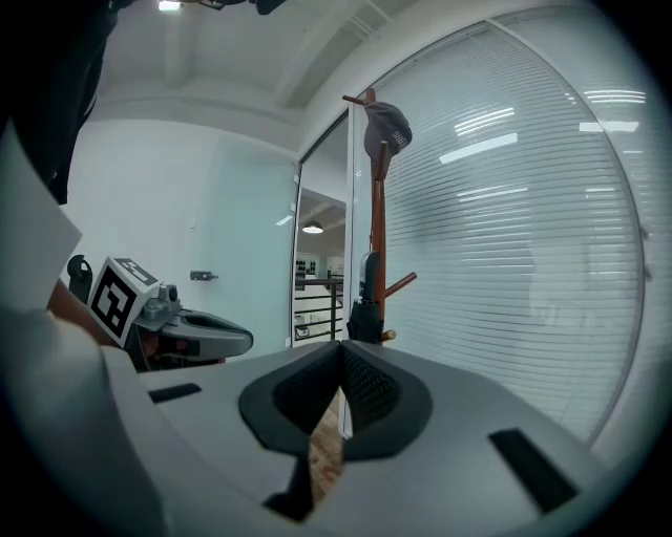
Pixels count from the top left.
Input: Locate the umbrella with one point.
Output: (363, 304)
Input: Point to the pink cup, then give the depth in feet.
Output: not in view
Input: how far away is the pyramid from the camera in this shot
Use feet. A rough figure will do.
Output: can't see any pyramid
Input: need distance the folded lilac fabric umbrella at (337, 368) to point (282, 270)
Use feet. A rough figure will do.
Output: not in the image
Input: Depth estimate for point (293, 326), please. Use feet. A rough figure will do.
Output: 5ft
